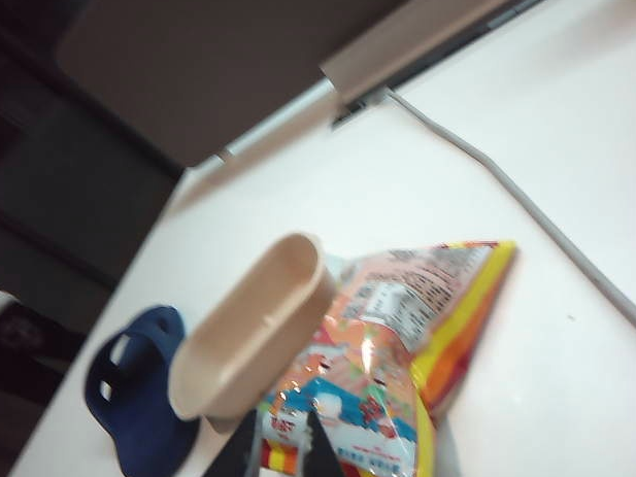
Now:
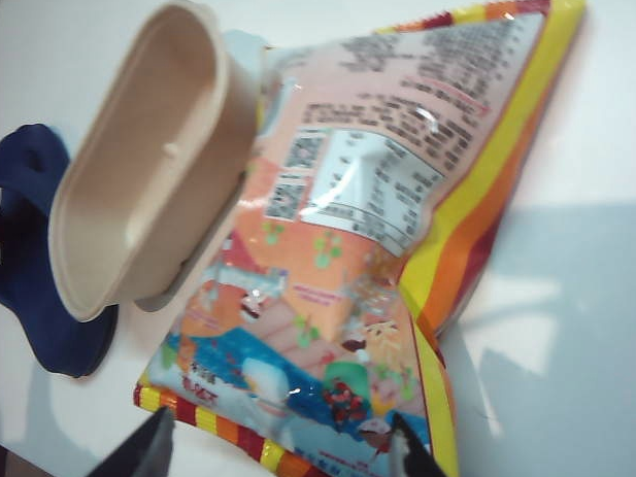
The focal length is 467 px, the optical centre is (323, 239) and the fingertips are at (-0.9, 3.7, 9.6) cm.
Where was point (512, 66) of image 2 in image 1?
[473, 267]
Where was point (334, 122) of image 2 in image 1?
[380, 279]
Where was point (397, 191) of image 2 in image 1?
[410, 316]
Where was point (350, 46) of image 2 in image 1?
[392, 252]
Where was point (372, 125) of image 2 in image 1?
[399, 281]
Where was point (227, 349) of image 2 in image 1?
[307, 392]
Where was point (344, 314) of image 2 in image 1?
[375, 363]
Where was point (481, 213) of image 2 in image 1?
[460, 342]
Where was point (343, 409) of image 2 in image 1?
[370, 413]
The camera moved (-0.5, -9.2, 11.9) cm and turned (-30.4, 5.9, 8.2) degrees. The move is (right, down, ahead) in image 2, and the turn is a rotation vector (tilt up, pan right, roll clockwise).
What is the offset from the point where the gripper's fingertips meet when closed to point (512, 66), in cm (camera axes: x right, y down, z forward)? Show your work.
In image 1: (473, 267)
Lens distortion: small
Corrected for the turn = (473, 267) rotated by (30.4, -5.9, -8.2) degrees = (420, -17)
Shift in x = 420 - 512 = -92 px
Pixels from centre = 420 - 323 = 97 px
Depth = (focal length * move right - pixels from centre * move ahead) / shift = (467 * (-0.5) - 97 * 11.9) / (-92) = (-233.5 - 1154.3) / (-92) = -1387.8 / (-92) = 15.1 cm
Right of the camera = (x - centre x) * depth / focal length = (512 - 323) * 15.1 / 467 = 6.1 cm
Down from the camera = (y - centre y) * depth / focal length = (66 - 239) * 15.1 / 467 = -5.6 cm
Offset = (right, down, depth) - fingertips = (6.1, -5.6, 15.1) - (-0.9, 3.7, 9.6) = (7.0, -9.3, 5.5) cm
Between the fingers? no
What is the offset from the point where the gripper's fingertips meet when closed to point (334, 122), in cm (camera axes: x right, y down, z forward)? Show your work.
In image 1: (380, 279)
Lens distortion: small
Corrected for the turn = (380, 279) rotated by (30.4, -5.9, -8.2) degrees = (320, 11)
Shift in y = 11 - 122 = -111 px
Pixels from centre = 11 - 239 = -228 px
Depth = (focal length * move down - pixels from centre * move ahead) / shift = (467 * (-9.2) - (-228) * 11.9) / (-111) = (-4296.4 - (-2713.2)) / (-111) = -1583.2 / (-111) = 14.3 cm
Right of the camera = (x - centre x) * depth / focal length = (334 - 323) * 14.3 / 467 = 0.3 cm
Down from the camera = (y - centre y) * depth / focal length = (122 - 239) * 14.3 / 467 = -3.6 cm
Offset = (right, down, depth) - fingertips = (0.3, -3.6, 14.3) - (-0.9, 3.7, 9.6) = (1.2, -7.3, 4.7) cm
Between the fingers? no
